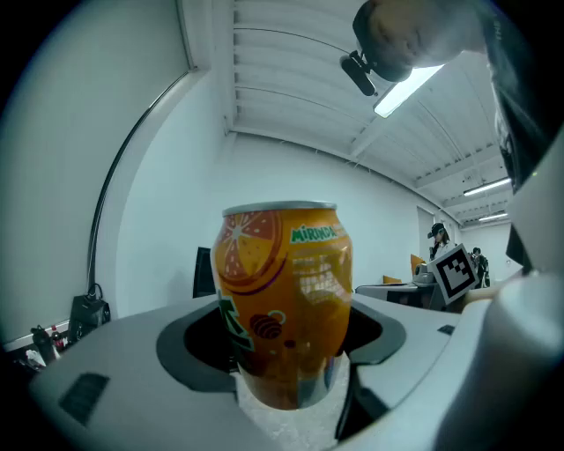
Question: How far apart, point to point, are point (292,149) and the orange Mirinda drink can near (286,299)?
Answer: The vector from point (292,149) to the orange Mirinda drink can near (286,299) has a length of 89.3 inches.

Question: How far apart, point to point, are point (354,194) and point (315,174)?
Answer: The vector from point (354,194) to point (315,174) has a length of 29.2 inches.

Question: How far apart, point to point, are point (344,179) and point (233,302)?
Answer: The vector from point (344,179) to point (233,302) has a length of 93.8 inches.

